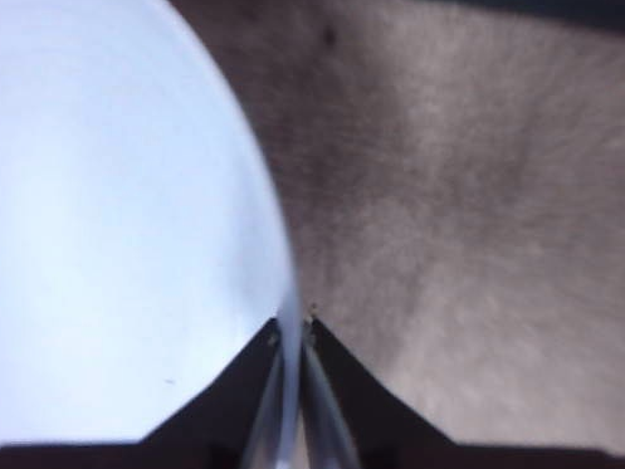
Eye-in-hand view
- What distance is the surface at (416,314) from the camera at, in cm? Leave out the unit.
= 16.0
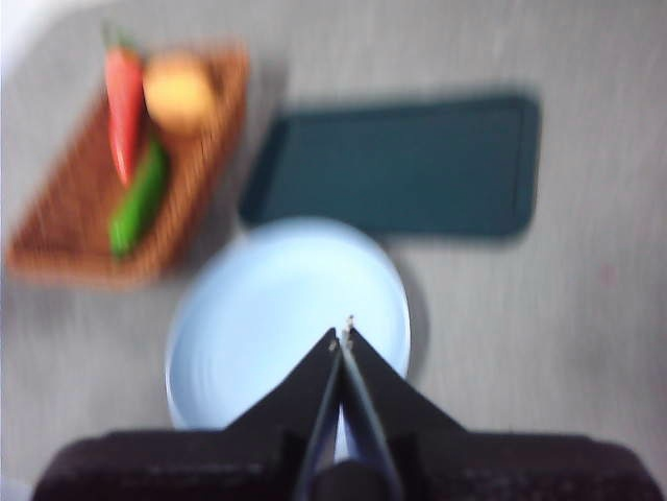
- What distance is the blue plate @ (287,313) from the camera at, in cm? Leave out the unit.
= 40.0
